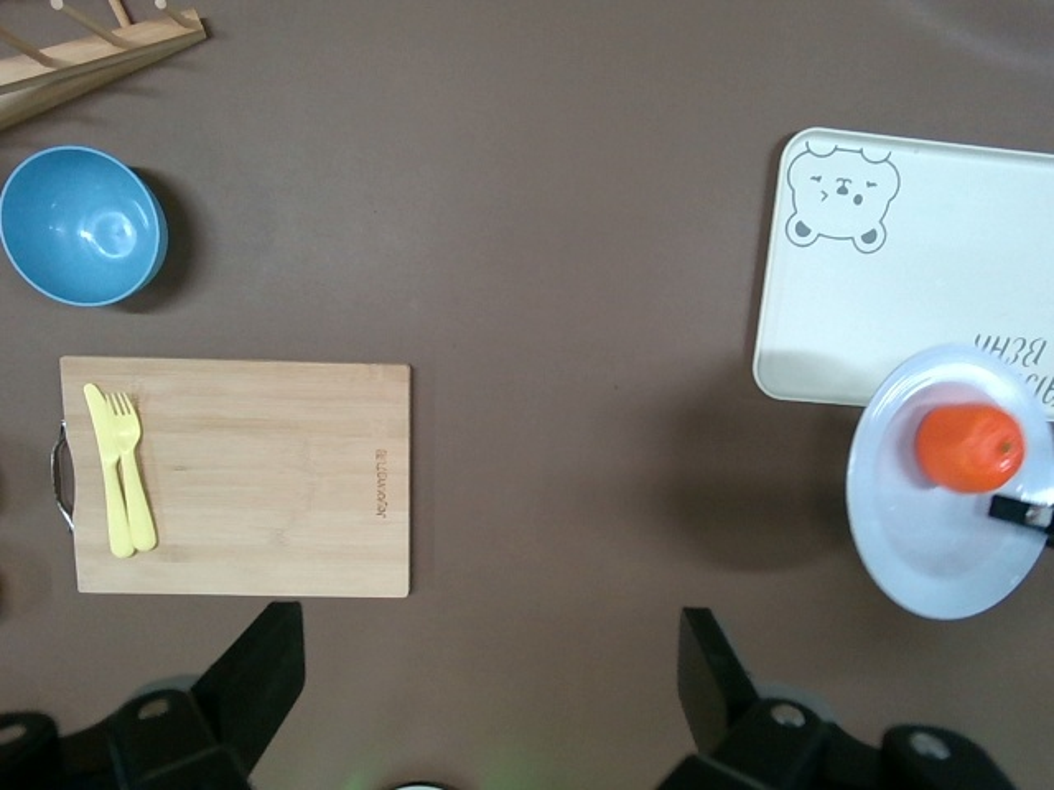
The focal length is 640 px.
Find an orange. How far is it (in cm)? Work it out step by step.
Pixel: (975, 461)
Edges: (970, 404), (970, 491)
Size in the image = 491 - 404 = 87 px
Physical size ≈ 6.9 cm
Depth = focal length × physical size / size in the image = 640 × 6.9 / 87 = 50.8 cm
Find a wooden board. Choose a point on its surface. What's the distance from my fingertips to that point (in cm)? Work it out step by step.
Where the fingertips would meet: pixel (492, 643), depth ≈ 16.4 cm
Wooden board: pixel (275, 461), depth ≈ 62.4 cm
Ahead = object depth - fingertip depth = 62.4 - 16.4 = 46.0 cm
Right of the fingertips ≈ -24.1 cm
Down from the fingertips ≈ -0.4 cm
Total distance = √(ahead² + right² + down²) = √(46.0² + (-24.1)² + (-0.4)²) = 51.9 cm
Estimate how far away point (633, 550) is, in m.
0.670
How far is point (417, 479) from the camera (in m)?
0.647
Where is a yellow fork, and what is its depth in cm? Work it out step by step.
Pixel: (125, 420)
Edges: (119, 392), (148, 549)
Size in the image = √((148 - 119)² + (549 - 392)²) = 160 px
Physical size ≈ 15.7 cm
Depth = focal length × physical size / size in the image = 640 × 15.7 / 160 = 62.8 cm
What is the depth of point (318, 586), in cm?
64.5
